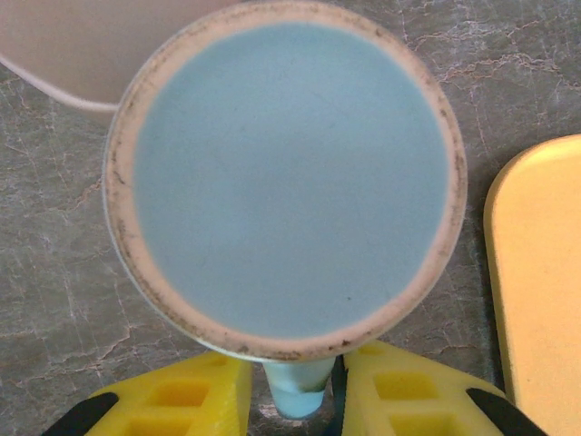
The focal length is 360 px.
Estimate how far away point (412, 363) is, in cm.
7.2
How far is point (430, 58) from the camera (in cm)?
16.0
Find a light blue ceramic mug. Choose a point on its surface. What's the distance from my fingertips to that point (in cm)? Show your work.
Where the fingertips would meet: pixel (290, 351), depth ~ 9.4 cm
Light blue ceramic mug: pixel (287, 173), depth ~ 5.6 cm
Ahead = object depth - fingertip depth = 5.6 - 9.4 = -3.8 cm
Right of the fingertips ~ -0.1 cm
Down from the fingertips ~ -4.2 cm
Straight-line distance = sqrt(ahead**2 + right**2 + down**2) = sqrt((-3.8)**2 + (-0.1)**2 + (-4.2)**2) = 5.7 cm
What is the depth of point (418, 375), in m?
0.069
